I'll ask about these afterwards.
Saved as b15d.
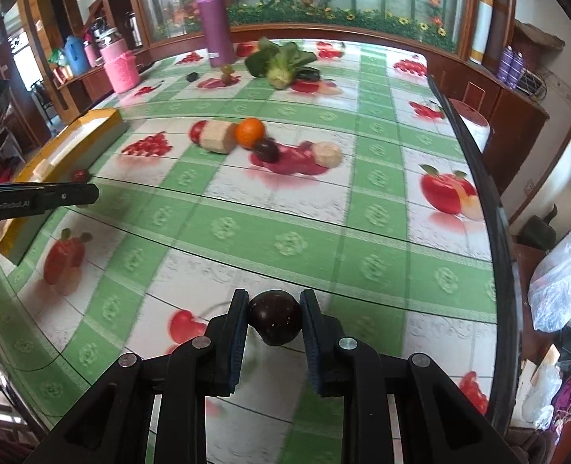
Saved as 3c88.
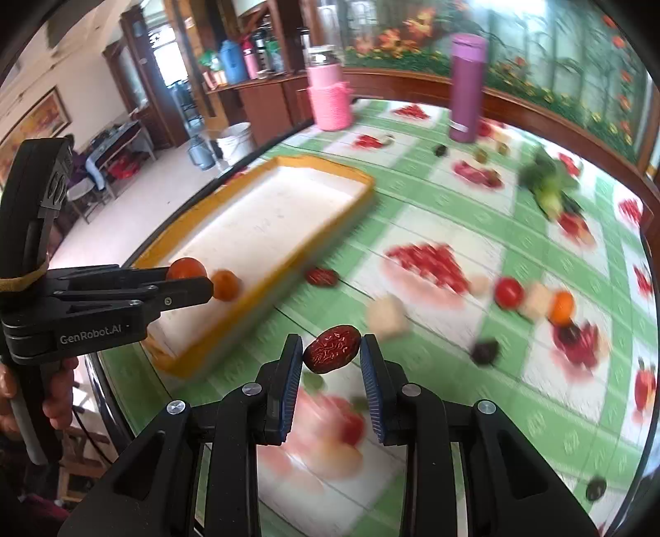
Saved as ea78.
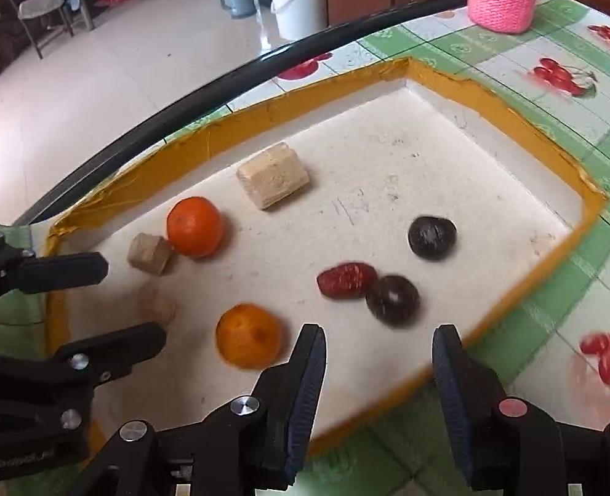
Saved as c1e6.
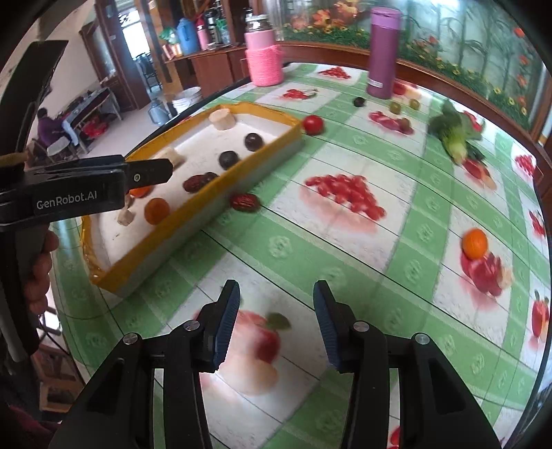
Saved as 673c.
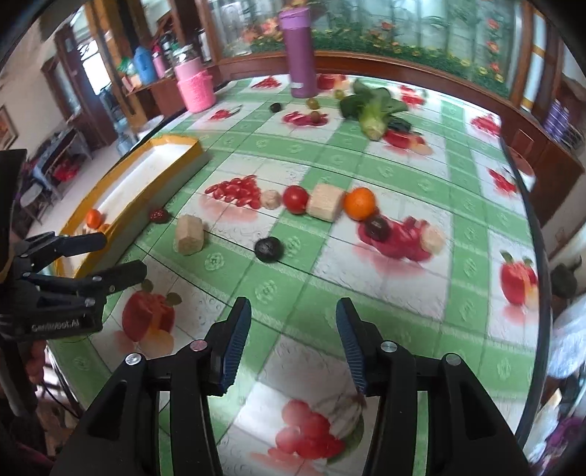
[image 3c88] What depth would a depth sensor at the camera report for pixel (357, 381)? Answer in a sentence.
From the lens, pixel (357, 381) is about 7.5 inches away.

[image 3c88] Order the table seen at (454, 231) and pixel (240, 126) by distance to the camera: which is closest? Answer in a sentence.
Between the table seen at (454, 231) and pixel (240, 126), the one more in the foreground is the table seen at (454, 231).

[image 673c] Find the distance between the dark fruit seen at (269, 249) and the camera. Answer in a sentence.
The depth at the dark fruit seen at (269, 249) is 8.2 inches.

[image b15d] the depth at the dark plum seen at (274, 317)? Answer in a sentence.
In camera coordinates, the dark plum seen at (274, 317) has a depth of 4.1 inches.

